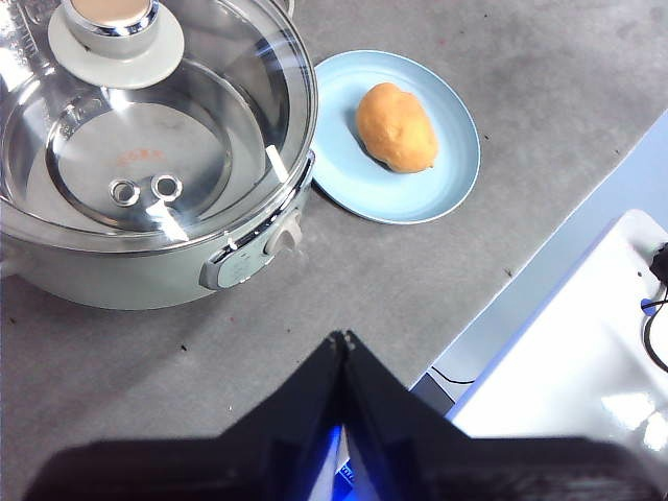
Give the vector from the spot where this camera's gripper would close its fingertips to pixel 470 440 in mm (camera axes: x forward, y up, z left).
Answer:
(-76, 4, -15)

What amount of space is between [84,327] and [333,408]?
32.5cm

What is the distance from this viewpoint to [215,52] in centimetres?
38.1

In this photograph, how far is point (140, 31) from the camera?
0.252 metres

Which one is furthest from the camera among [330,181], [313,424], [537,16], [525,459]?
[537,16]

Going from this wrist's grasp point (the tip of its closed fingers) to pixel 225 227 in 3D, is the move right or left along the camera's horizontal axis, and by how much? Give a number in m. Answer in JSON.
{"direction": "left", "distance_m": 0.069}

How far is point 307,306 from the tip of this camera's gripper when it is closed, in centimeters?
28.6

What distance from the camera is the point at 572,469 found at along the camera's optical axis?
5.3 centimetres

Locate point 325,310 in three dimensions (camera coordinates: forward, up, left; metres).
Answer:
(0.419, -0.053, 0.015)

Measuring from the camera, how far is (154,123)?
0.376 m

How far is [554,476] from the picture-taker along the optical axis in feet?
0.171

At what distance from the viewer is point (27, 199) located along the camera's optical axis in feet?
1.070

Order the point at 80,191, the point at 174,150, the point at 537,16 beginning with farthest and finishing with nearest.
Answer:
the point at 537,16, the point at 174,150, the point at 80,191

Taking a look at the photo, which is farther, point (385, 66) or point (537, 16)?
point (537, 16)

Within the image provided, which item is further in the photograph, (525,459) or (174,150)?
(174,150)

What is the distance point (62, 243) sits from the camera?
0.255 metres

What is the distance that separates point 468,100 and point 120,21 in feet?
1.328

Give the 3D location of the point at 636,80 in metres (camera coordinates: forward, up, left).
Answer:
(0.638, 0.229, -0.395)

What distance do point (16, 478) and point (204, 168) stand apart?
10.09 inches

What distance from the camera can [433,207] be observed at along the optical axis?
47.7 cm

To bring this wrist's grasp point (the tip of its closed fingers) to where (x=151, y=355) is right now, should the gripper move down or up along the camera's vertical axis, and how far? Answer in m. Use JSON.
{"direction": "down", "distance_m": 0.055}

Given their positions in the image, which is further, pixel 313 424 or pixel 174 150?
pixel 174 150

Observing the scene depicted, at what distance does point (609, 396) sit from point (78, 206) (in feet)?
1.612

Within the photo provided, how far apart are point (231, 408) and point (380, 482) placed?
0.321 m

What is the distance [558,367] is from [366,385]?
427mm

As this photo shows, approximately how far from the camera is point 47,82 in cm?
33.6

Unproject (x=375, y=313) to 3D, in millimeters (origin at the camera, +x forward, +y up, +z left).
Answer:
(430, -57, -30)
